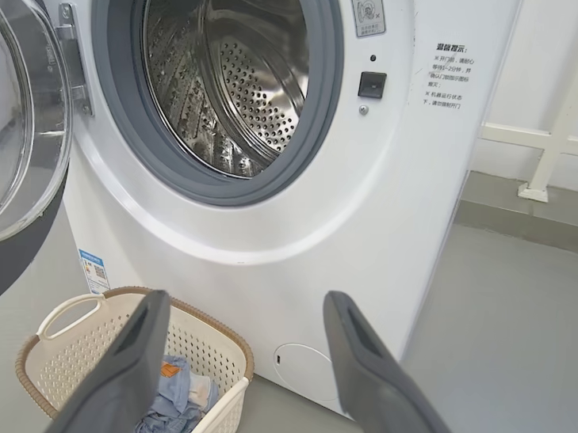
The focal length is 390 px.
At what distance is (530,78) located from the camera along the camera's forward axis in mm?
1063

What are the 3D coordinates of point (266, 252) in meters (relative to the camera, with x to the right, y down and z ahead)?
(-0.029, 0.045, 0.496)

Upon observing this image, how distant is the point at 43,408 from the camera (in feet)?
1.25

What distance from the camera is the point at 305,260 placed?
0.46 m

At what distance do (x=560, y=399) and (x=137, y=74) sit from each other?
803 mm

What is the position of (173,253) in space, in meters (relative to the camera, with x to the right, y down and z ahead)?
(-0.170, 0.055, 0.561)

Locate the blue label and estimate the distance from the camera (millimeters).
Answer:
(94, 270), 693 millimeters

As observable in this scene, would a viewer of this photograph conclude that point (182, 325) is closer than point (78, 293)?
Yes

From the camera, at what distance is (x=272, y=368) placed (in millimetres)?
579

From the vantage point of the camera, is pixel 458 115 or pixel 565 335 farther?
pixel 565 335

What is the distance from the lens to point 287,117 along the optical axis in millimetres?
755

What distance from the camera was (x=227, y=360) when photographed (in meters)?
0.54

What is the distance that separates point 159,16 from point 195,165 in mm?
221

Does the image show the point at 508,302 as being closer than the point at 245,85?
No

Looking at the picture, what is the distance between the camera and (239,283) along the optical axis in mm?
528

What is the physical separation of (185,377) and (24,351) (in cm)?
21.0

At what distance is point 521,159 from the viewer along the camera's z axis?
3.787 ft

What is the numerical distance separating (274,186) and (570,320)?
717 mm
